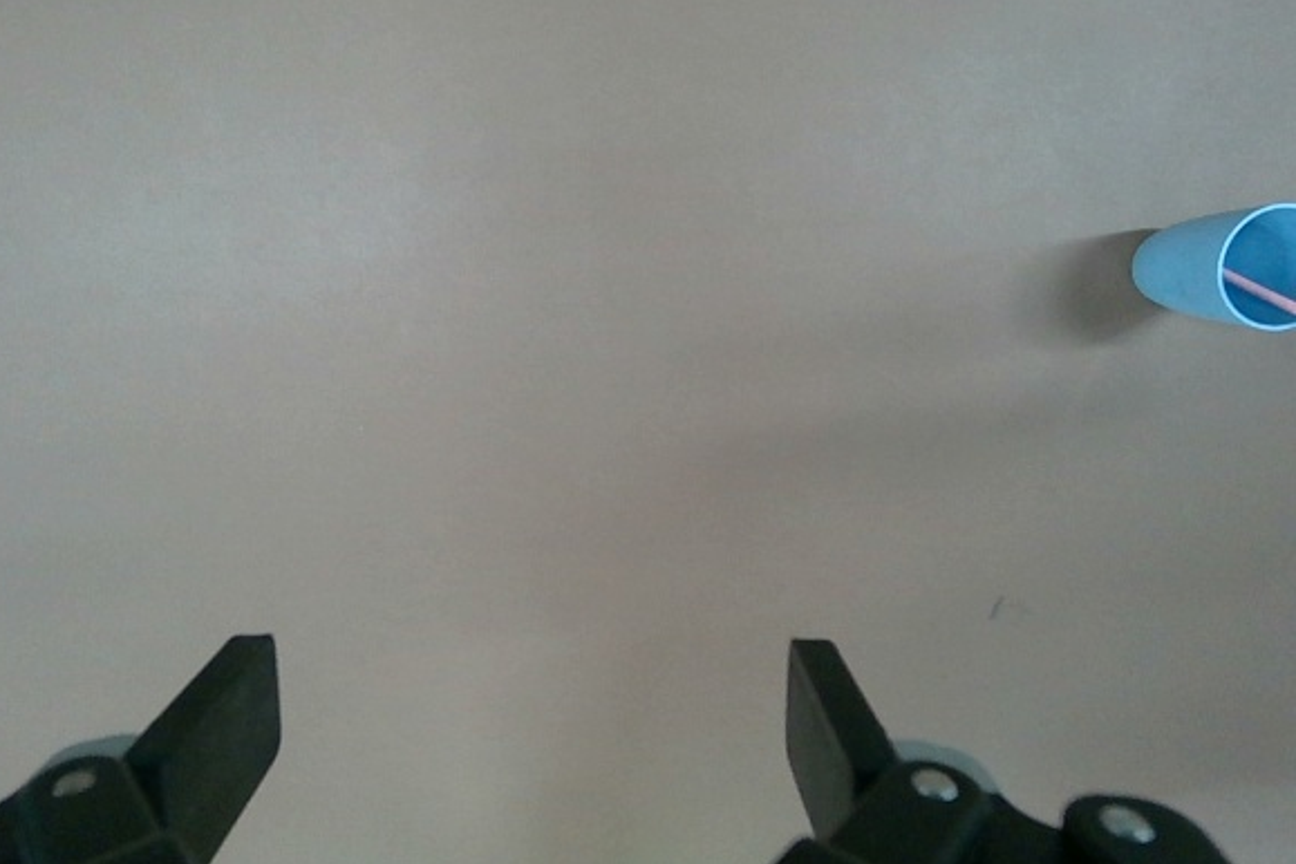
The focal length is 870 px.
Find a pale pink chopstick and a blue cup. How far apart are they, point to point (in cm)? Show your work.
Pale pink chopstick: pixel (1254, 287), depth: about 55.7 cm
Blue cup: pixel (1185, 263), depth: about 56.6 cm
Difference across the image: about 4.2 cm
Depth difference = 56.6 - 55.7 = 0.9 cm
Distance = sqrt(difference across the image^2 + depth difference^2) = sqrt(4.2^2 + 0.9^2) = 4.3 cm
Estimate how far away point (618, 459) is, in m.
0.646
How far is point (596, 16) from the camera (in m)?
0.604
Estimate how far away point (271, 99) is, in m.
0.609
